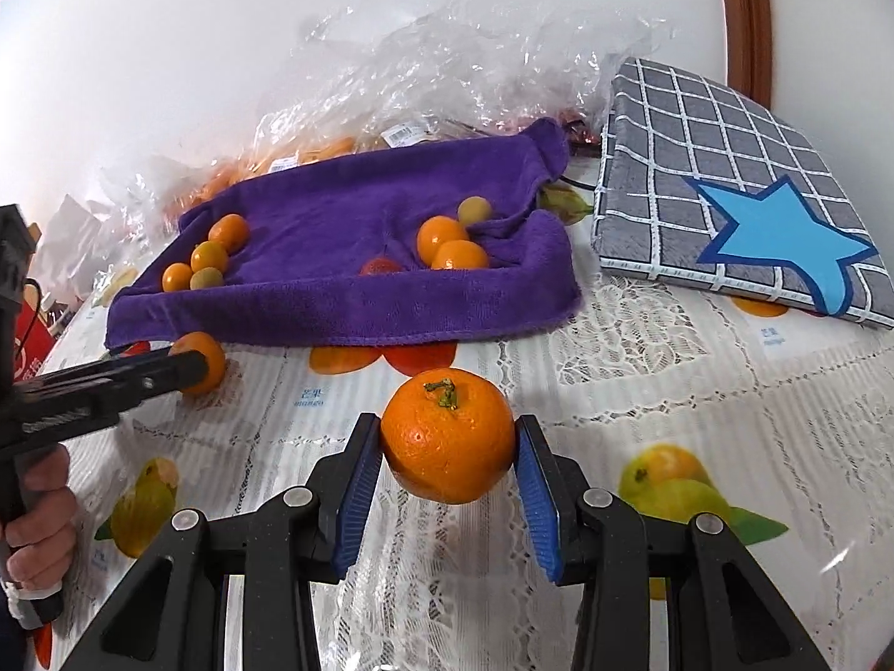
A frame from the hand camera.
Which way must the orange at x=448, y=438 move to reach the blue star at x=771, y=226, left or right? Right.
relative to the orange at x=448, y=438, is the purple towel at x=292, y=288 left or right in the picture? Left.
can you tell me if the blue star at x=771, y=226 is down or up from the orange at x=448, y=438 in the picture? Up.
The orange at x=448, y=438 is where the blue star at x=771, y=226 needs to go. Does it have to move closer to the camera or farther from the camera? Closer.
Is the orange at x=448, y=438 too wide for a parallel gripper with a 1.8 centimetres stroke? Yes.
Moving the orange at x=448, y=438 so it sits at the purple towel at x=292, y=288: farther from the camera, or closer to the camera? Farther.
